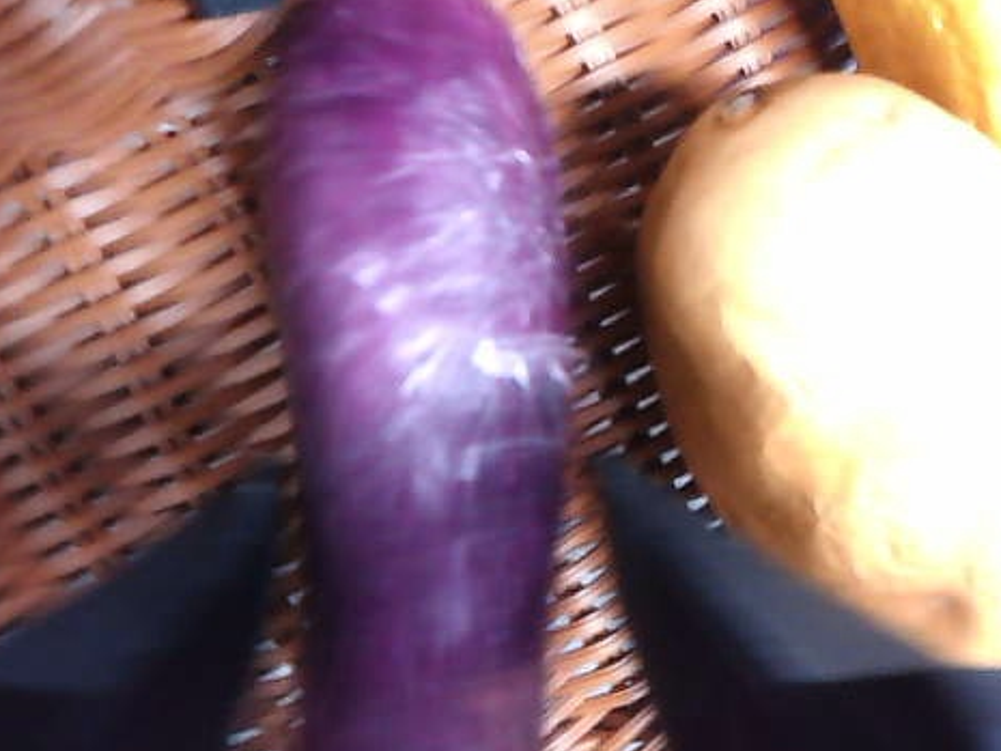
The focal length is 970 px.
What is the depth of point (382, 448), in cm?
10.0
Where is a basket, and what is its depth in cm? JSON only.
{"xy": [11, 360], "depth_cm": 15.3}
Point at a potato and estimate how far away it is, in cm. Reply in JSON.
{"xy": [887, 377], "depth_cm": 12.1}
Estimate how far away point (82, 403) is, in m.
0.15
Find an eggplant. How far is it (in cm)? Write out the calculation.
Location: (418, 270)
Edge pixels: (291, 399), (568, 381)
Size in pixels = √((568 − 291)² + (399 − 381)²) = 278 px
Actual size ≈ 3.1 cm
Distance = focal length × actual size / size in pixels = 970 × 3.1 / 278 = 10.8 cm
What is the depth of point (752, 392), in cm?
12.8
